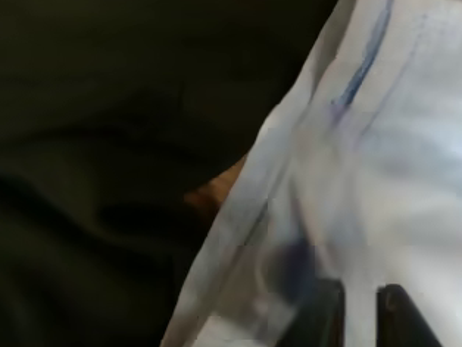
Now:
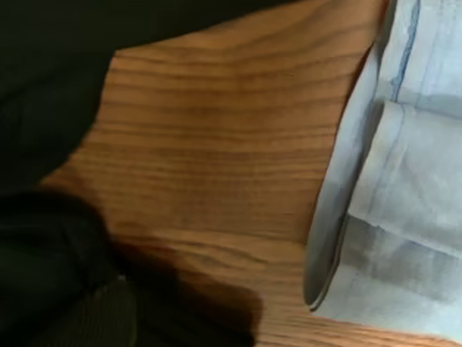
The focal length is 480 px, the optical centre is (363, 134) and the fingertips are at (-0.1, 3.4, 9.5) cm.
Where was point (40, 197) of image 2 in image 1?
[169, 215]
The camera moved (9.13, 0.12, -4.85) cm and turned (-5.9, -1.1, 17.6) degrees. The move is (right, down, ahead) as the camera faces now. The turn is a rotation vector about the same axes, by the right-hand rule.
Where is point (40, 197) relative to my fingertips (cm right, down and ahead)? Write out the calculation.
Same point in image 1: (169, 215)
Lens distortion: small
Corrected for the turn = (169, 215) rotated by (5.9, 1.1, -17.6) degrees = (208, 217)
Parallax in x = 208 - 40 = 168 px
Pixels from centre = 208 - 363 = -155 px
Depth = (focal length · move right - pixels from centre · move ahead) / parallax = (480 · 9.13 - (-155) · (-4.85)) / 168 = (4382.4 - 751.75) / 168 = 3630.65 / 168 = 21.6 cm
Right of the camera ≈ -14.7 cm
Down from the camera ≈ 2.9 cm
From the fingertips = (right, down, depth) - fingertips = (-14.7, 2.9, 21.6) - (-0.1, 3.4, 9.5) = (-14.6, -0.5, 12.1) cm
Between the fingers? no
